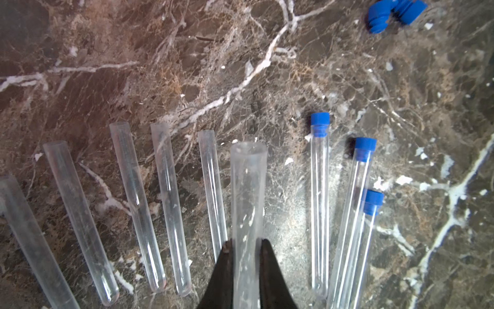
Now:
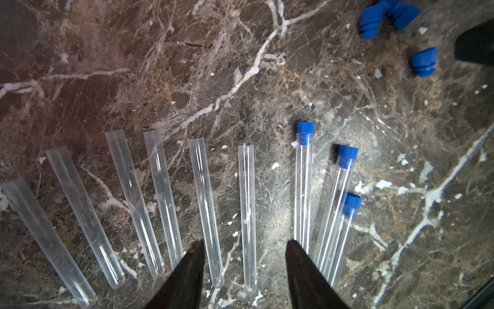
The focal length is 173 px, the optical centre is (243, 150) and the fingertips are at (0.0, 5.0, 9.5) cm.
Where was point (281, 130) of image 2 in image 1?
[294, 123]
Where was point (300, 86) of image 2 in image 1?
[312, 78]
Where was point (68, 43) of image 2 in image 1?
[78, 37]
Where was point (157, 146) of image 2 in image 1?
[164, 141]
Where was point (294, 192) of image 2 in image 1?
[309, 190]
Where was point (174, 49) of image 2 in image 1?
[185, 43]
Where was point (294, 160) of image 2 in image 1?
[309, 154]
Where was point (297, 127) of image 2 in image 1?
[311, 119]
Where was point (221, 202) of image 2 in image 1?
[231, 202]
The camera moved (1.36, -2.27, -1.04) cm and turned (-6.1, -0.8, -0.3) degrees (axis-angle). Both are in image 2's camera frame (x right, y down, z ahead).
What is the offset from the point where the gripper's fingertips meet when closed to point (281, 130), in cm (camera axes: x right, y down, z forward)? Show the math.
In image 1: (294, 123)
Lens distortion: small
Without the rotation = (294, 123) rotated by (6.1, 0.8, 0.3) degrees = (298, 104)
Parallax in y = 104 - 130 = -26 px
Pixels from centre = 104 - 150 = -46 px
Depth = (focal length * move down - pixels from centre * move ahead) / parallax = (173 * (-2.27) - (-46) * (-1.04)) / (-26) = (-392.71 - 47.84) / (-26) = -440.55 / (-26) = 16.9 cm
Right of the camera = (x - centre x) * depth / focal length = (281 - 243) * 16.9 / 173 = 3.7 cm
Down from the camera = (y - centre y) * depth / focal length = (130 - 150) * 16.9 / 173 = -2.0 cm
From the fingertips = (right, down, depth) - fingertips = (3.7, -2.0, 16.9) - (0.0, 5.0, 9.5) = (3.7, -7.0, 7.4) cm
Would the fingertips close on that exact spot? no
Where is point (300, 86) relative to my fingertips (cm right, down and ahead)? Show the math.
In image 1: (312, 78)
Lens distortion: small
Without the rotation = (312, 78) rotated by (6.1, 0.8, 0.3) degrees = (319, 55)
Parallax in y = 55 - 86 = -31 px
Pixels from centre = 55 - 150 = -95 px
Depth = (focal length * move down - pixels from centre * move ahead) / parallax = (173 * (-2.27) - (-95) * (-1.04)) / (-31) = (-392.71 - 98.8) / (-31) = -491.51 / (-31) = 15.9 cm
Right of the camera ~ 5.3 cm
Down from the camera ~ -5.5 cm
From the fingertips = (right, down, depth) - fingertips = (5.3, -5.5, 15.9) - (0.0, 5.0, 9.5) = (5.3, -10.5, 6.4) cm
Would the fingertips close on that exact spot? no
